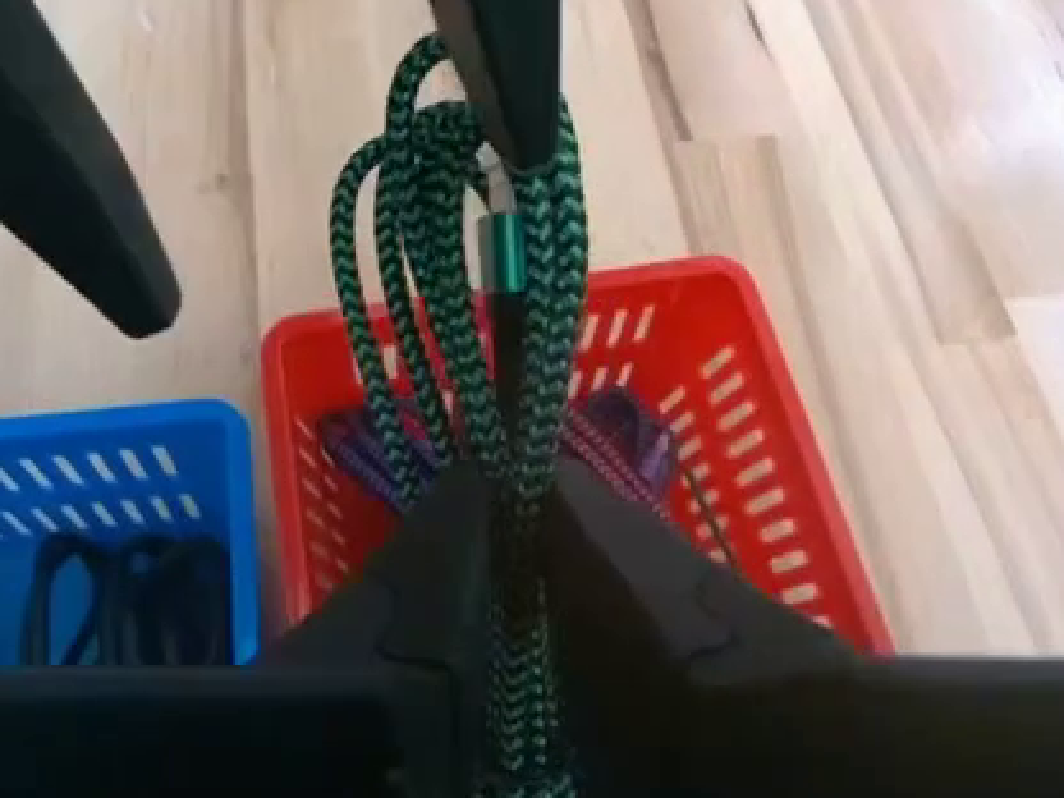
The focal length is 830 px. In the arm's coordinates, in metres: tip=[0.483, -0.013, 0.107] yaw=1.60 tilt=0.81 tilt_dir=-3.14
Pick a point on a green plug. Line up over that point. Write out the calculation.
Green plug: at (500, 272)
Where the gripper would land: (517, 494)
Error right in the picture ≈ -0.006 m
Error up in the picture ≈ 0.016 m
Picture right, in the arm's axes = (cos(yaw), sin(yaw)) = (cos(1.60), sin(1.60)) = (-0.029, 1.000)
Picture up, in the arm's axes = (-sin(yaw), cos(yaw)) = (-1.000, -0.029)
Move = error right * picture right + error up * picture up = -0.006 * (-0.029, 1.000) + 0.016 * (-1.000, -0.029) = (-0.016, -0.006) m
Target = tip + move = (0.483, -0.013) + (-0.016, -0.006) = (0.467, -0.019) m
Distance to move = sqrt((-0.016)^2 + (-0.006)^2) = 0.017 m
Already lined up (within 0.02 m)? 0.017 < 0.02, so yes
